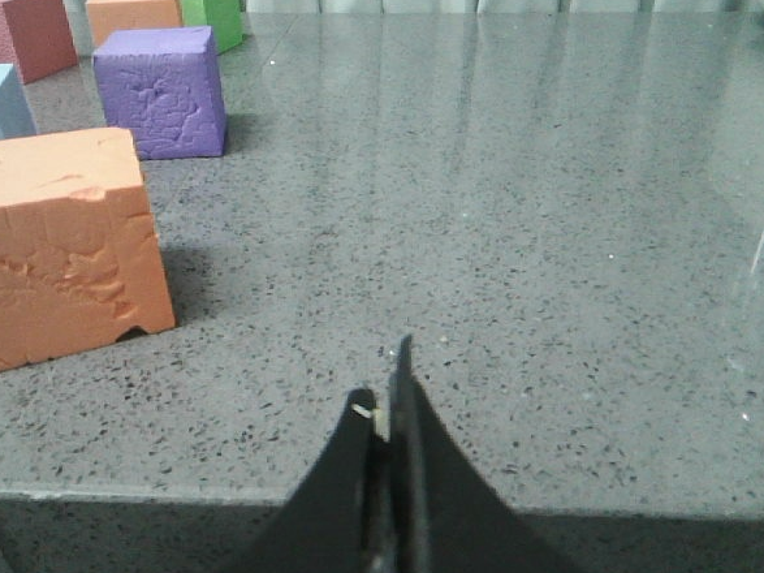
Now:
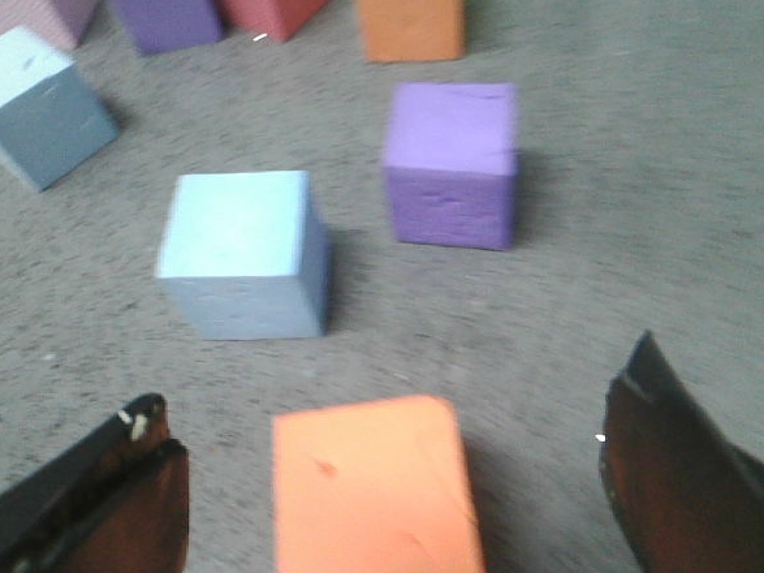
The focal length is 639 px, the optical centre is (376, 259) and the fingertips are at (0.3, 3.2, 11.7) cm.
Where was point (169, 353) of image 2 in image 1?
out of view
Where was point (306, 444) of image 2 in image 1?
out of view
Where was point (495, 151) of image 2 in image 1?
[193, 46]
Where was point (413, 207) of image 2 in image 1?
[127, 108]
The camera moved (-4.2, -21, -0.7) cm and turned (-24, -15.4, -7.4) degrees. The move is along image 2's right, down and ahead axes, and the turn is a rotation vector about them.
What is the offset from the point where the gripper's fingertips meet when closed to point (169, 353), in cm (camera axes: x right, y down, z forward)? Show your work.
Match in image 1: out of view, so can't triangulate
Estimated depth ≈ 31.8 cm
Right of the camera = (x - centre x) × depth / focal length = (169 - 376) × 31.8 / 639 = -10.3 cm
Down from the camera = (y - centre y) × depth / focal length = (353 - 259) × 31.8 / 639 = 4.7 cm
Offset = (right, down, depth) - fingertips = (-10.3, 4.7, 31.8) - (0.3, 3.2, 11.7) = (-10.6, 1.5, 20.1) cm
Between the fingers? no
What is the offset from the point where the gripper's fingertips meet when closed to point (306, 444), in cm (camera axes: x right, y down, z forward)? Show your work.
Match in image 1: out of view, so can't triangulate
Estimated depth ≈ 22.3 cm
Right of the camera = (x - centre x) × depth / focal length = (306 - 376) × 22.3 / 639 = -2.4 cm
Down from the camera = (y - centre y) × depth / focal length = (444 - 259) × 22.3 / 639 = 6.5 cm
Offset = (right, down, depth) - fingertips = (-2.4, 6.5, 22.3) - (0.3, 3.2, 11.7) = (-2.7, 3.3, 10.6) cm
Between the fingers? no
